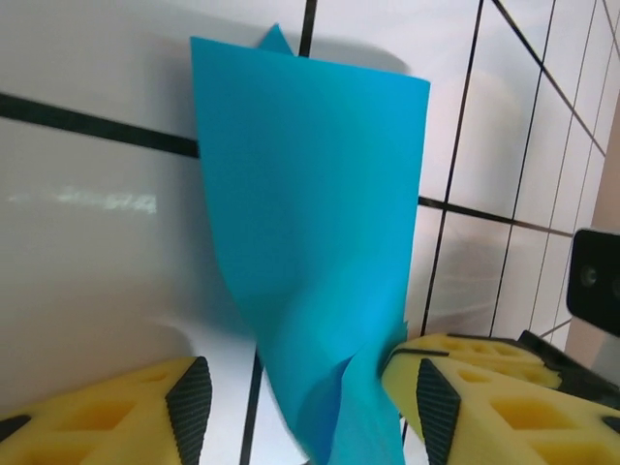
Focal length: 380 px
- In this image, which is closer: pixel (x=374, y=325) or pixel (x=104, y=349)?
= pixel (x=104, y=349)
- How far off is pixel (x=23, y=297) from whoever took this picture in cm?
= 6.8
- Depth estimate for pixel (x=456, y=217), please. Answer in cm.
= 18.8
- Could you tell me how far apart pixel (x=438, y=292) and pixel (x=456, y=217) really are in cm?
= 3.8
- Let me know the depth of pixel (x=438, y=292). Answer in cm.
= 18.7
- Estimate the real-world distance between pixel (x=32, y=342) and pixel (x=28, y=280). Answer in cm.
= 1.2
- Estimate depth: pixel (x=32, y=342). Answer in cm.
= 7.0
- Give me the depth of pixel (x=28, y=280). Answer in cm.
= 6.8
